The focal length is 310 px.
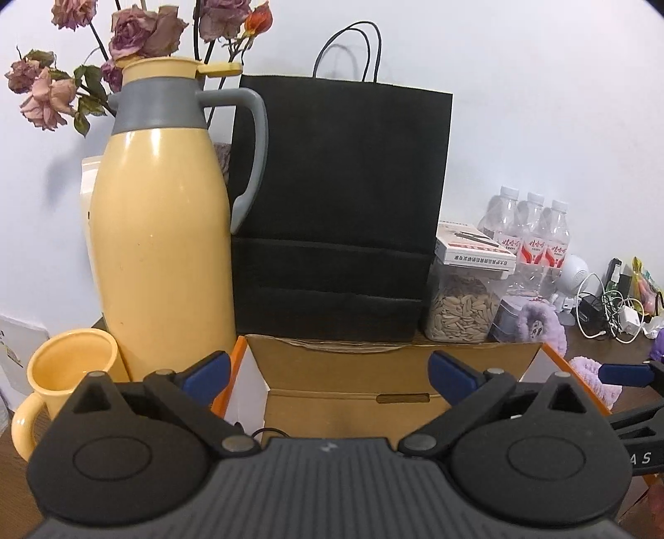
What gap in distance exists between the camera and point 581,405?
0.062 m

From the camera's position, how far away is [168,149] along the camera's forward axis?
202 mm

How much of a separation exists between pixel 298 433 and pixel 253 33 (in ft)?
1.117

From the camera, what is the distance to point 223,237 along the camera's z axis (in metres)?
0.258

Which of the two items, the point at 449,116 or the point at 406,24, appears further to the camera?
the point at 406,24

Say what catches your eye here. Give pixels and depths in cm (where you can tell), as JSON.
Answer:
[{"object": "yellow thermos", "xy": [162, 249], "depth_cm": 21.3}, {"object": "yellow mug", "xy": [67, 373]}, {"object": "black paper bag", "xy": [340, 207], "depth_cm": 35.6}]

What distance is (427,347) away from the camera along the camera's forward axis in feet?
0.919

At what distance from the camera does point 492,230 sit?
0.453 m

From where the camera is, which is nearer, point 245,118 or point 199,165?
point 199,165

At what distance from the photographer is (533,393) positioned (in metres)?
0.077

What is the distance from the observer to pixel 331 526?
0.037 meters

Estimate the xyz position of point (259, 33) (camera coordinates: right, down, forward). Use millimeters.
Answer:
(-57, -196, 187)

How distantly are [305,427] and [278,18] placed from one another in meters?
0.539

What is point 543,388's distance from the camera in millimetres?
73

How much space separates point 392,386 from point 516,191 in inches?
14.53

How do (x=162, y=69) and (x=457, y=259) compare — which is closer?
(x=162, y=69)

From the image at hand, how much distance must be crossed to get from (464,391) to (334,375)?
0.649 ft

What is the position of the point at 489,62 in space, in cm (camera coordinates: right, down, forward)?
(26.4, -35.6, 37.3)
